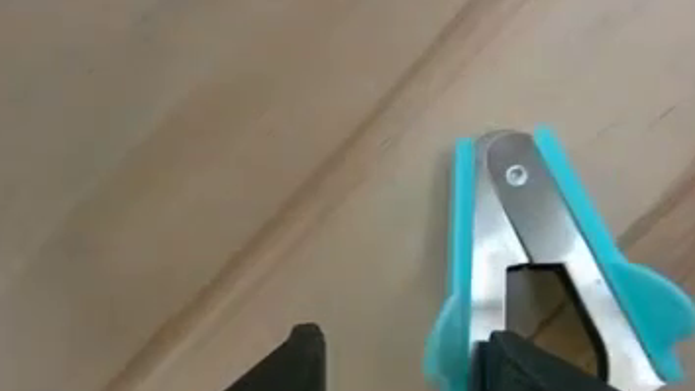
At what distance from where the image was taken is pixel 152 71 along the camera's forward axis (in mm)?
145

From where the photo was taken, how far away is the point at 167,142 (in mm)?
144

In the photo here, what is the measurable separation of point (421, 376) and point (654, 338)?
0.049 m

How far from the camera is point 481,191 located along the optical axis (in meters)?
0.127

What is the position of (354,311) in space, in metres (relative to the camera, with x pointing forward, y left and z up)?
(0.141, -0.002, -0.026)

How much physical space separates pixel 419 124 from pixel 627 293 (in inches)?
2.21

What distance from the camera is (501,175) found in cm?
12.8

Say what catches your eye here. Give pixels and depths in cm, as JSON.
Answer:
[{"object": "teal staple remover", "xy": [523, 203], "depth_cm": 12.6}]

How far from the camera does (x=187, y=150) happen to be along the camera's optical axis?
0.143m

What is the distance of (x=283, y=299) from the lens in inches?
5.56

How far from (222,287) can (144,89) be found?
0.156ft

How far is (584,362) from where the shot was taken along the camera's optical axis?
13.1cm

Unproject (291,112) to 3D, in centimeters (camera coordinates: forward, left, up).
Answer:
(14.4, 1.2, 1.8)

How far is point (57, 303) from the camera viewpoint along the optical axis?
141 millimetres

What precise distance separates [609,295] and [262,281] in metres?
0.073
